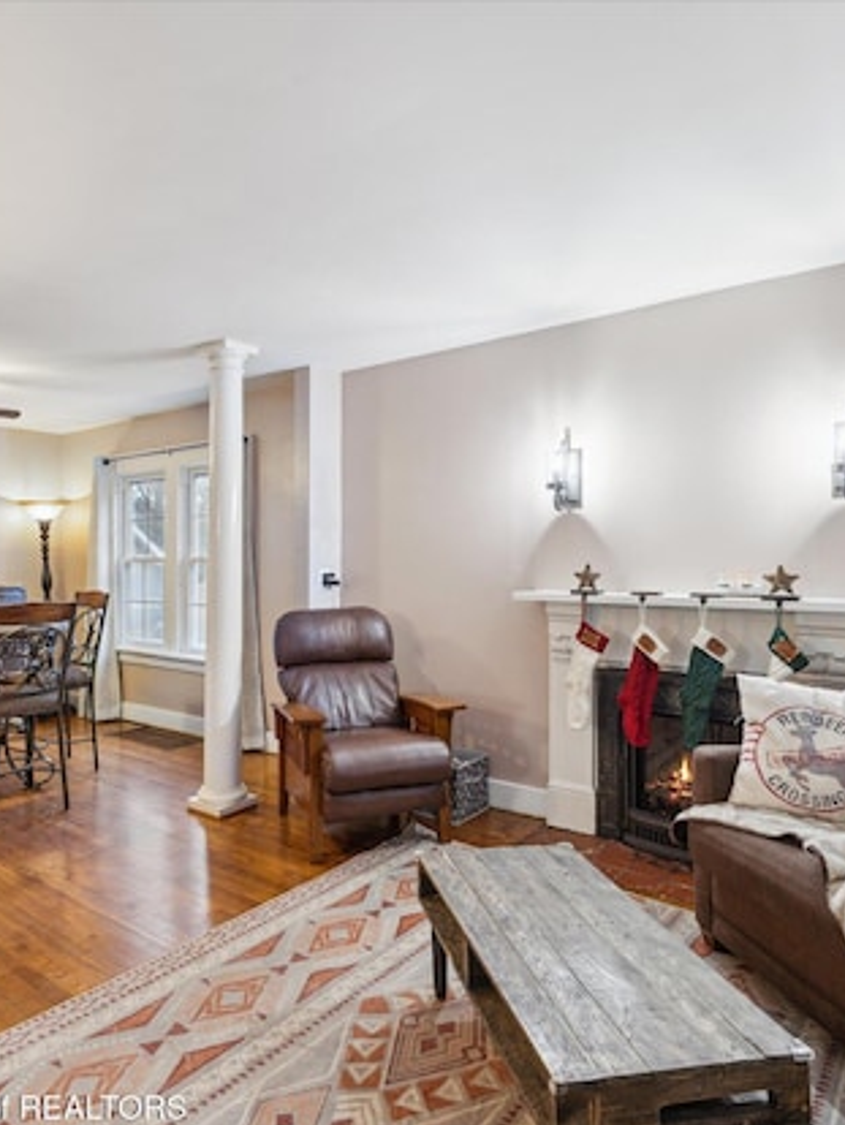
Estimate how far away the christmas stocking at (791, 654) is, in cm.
289.2
